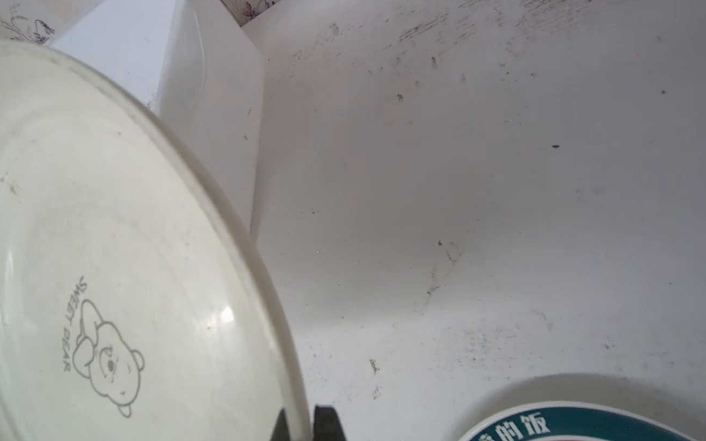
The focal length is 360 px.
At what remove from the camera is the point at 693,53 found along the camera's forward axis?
0.27 meters

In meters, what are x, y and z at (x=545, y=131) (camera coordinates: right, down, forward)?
(0.137, -0.060, 0.288)

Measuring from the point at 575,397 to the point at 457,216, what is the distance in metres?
0.13

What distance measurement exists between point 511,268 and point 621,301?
59 millimetres

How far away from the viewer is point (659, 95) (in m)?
0.27

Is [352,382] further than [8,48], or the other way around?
[352,382]

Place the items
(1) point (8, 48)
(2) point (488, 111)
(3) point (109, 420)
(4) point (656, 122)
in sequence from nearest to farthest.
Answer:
1. (1) point (8, 48)
2. (3) point (109, 420)
3. (4) point (656, 122)
4. (2) point (488, 111)

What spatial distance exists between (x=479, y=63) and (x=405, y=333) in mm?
218

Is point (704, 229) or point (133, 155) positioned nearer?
point (133, 155)

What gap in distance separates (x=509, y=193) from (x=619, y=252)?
2.79 inches

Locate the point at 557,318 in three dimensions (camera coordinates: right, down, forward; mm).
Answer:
(127, 58, 253)

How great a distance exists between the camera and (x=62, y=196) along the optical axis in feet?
0.41

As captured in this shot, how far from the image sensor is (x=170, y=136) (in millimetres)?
76

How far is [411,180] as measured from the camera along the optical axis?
1.055ft

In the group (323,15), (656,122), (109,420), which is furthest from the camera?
(323,15)

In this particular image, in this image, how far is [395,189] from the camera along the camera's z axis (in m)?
0.33

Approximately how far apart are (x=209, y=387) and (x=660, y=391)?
243 millimetres

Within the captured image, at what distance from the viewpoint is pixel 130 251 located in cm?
11.6

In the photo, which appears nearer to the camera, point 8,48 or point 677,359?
point 8,48

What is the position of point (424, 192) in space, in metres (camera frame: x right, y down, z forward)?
(0.057, -0.021, 0.314)

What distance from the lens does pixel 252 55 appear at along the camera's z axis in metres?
0.41

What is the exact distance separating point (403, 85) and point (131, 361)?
31.0 cm

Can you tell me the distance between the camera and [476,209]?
29.2 centimetres
